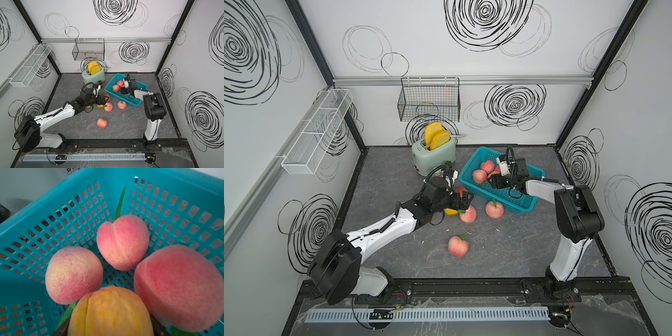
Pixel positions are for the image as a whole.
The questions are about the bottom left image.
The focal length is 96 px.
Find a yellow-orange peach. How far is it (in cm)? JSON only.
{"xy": [110, 313], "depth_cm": 6.4}
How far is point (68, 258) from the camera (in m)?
0.116
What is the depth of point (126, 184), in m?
0.130
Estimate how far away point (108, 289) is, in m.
0.078
